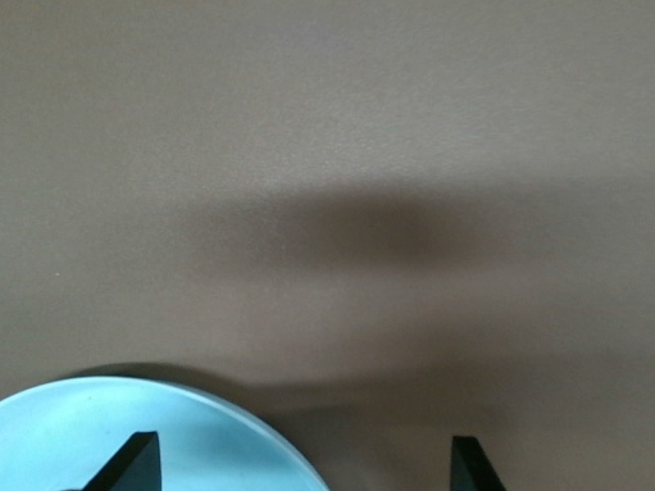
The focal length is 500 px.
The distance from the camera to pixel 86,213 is 18.7 cm.
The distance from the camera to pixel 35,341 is 19.5 cm.
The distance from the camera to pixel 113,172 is 18.4 cm.
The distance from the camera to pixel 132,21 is 17.8 cm.
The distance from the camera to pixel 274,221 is 17.9 cm.
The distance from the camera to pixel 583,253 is 16.7 cm.
